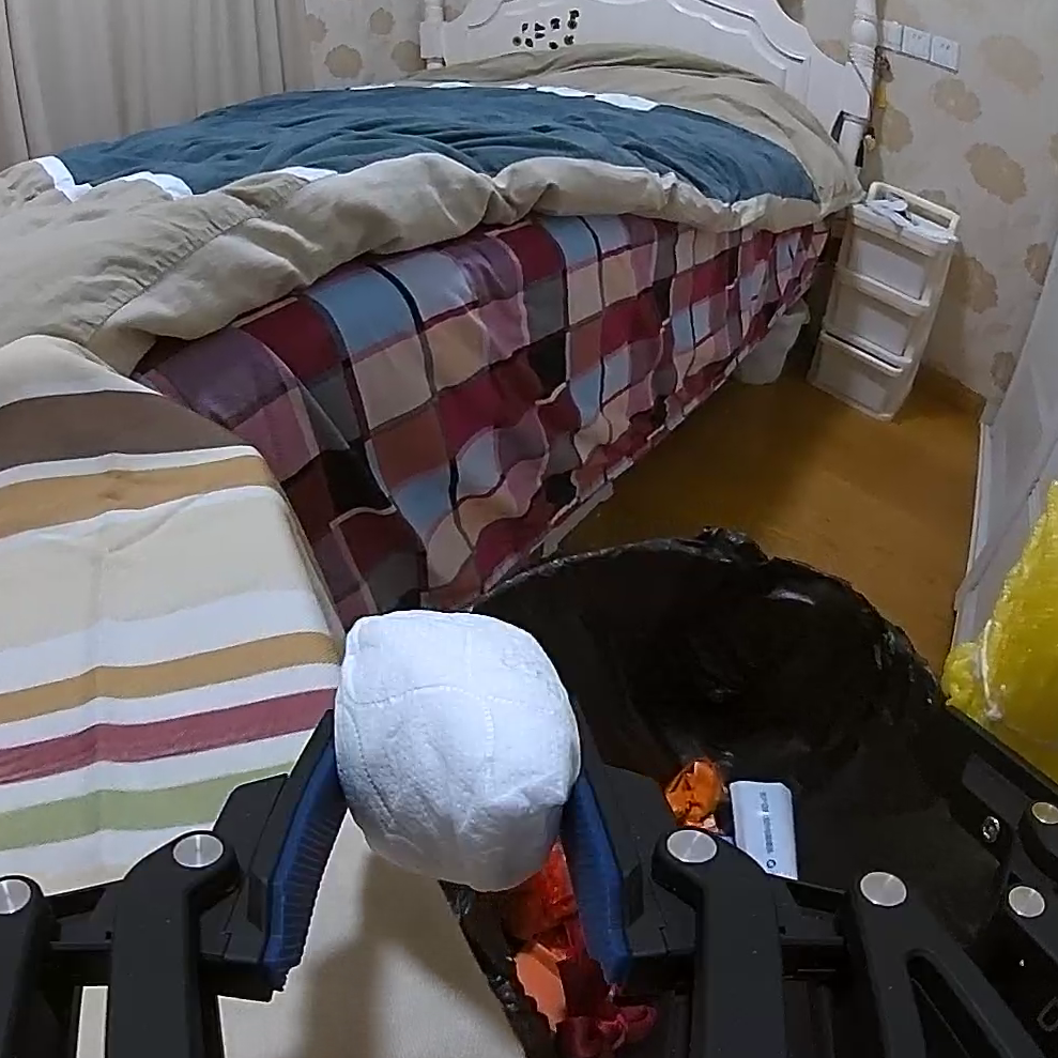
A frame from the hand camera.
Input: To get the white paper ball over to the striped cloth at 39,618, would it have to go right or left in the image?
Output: left
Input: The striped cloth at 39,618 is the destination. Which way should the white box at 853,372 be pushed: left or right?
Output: left
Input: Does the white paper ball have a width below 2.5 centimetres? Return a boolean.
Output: false
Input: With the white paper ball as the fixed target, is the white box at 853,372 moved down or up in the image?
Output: down
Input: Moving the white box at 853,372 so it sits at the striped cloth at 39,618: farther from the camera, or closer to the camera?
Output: closer
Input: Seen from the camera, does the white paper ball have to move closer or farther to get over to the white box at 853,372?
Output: farther
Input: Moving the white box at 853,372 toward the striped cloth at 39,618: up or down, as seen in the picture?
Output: down
